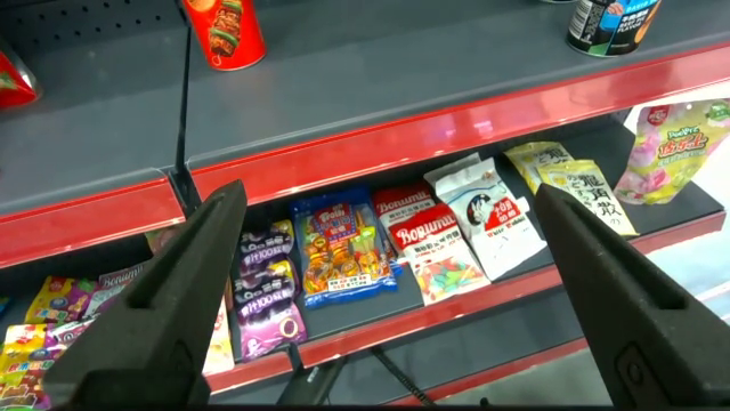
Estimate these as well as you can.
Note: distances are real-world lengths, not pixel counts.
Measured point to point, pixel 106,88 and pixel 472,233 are 57.4 cm apart.
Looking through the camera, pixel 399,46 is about 38.8 cm away.
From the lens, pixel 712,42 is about 34.5 cm away.
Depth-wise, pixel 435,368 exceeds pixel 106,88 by 54.2 cm.
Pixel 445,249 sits 65.4 cm from the camera.
